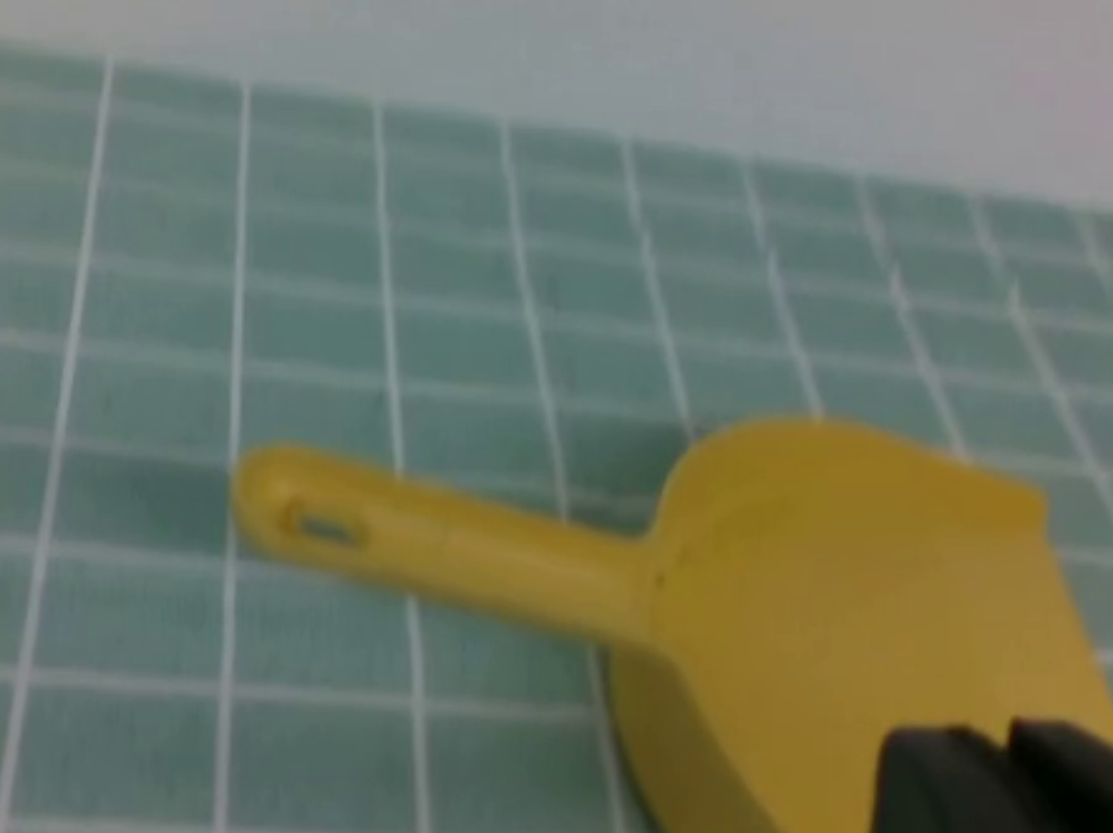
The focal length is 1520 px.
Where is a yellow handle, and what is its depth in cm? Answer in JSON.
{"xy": [318, 509], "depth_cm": 36.1}
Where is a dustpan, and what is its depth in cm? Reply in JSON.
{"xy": [839, 585], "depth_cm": 46.3}
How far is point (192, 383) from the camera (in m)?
0.473
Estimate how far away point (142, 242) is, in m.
0.516
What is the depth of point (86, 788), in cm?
36.6
